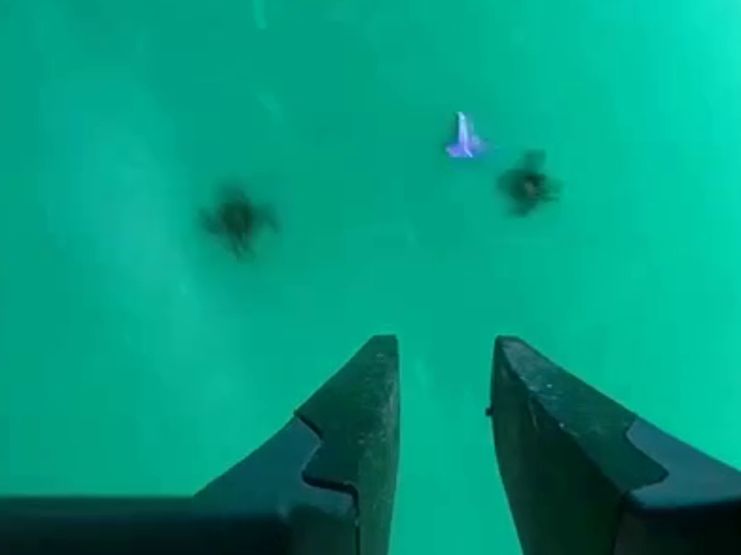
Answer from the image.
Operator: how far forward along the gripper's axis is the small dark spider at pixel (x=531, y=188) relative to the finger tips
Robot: The small dark spider at pixel (x=531, y=188): 21.5 cm.
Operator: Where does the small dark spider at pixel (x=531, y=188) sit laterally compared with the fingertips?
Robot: 5.6 cm to the right to line up with the small dark spider at pixel (x=531, y=188).
